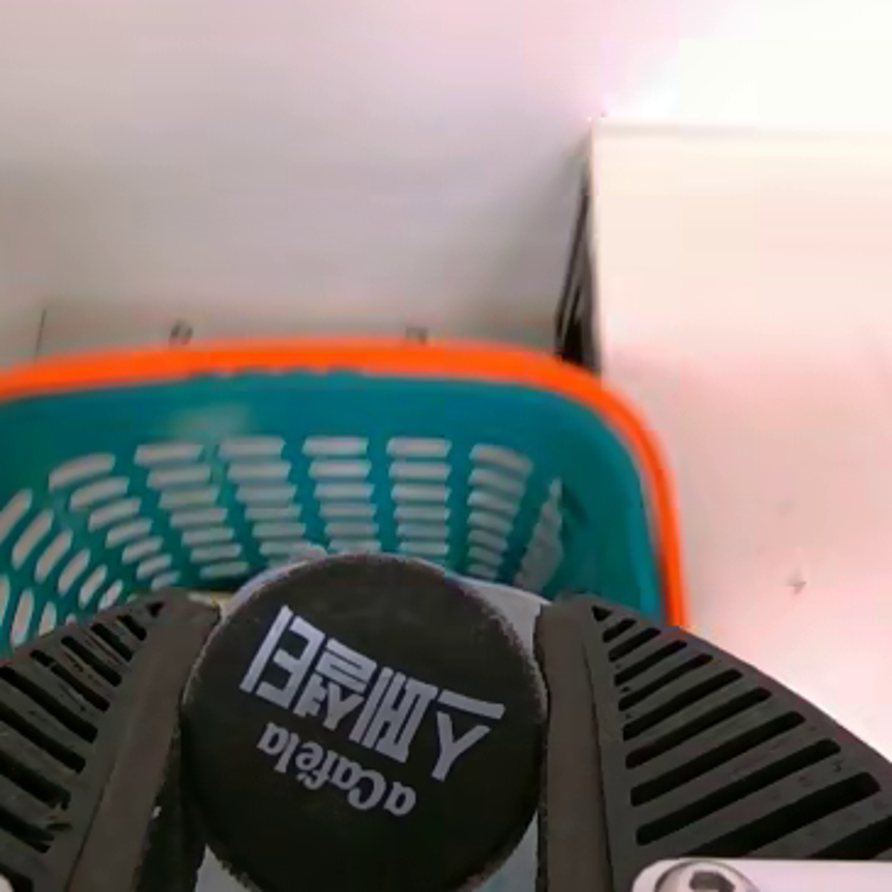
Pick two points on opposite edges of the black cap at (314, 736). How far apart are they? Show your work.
True size ≈ 3.7 cm
Edge pixels: (184, 736), (541, 736)
Size in pixels = 541 - 184 = 357 px
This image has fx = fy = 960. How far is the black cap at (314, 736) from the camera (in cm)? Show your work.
Distance from the camera = focal length * true size / size in pixels = 960 * 3.7 / 357 = 9.9 cm
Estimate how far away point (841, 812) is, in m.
0.08
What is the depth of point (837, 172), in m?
0.43
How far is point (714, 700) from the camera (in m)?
0.10
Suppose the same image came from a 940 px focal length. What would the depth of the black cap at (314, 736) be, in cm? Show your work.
Distance from the camera = focal length * true size / size in pixels = 940 * 3.7 / 357 = 9.7 cm
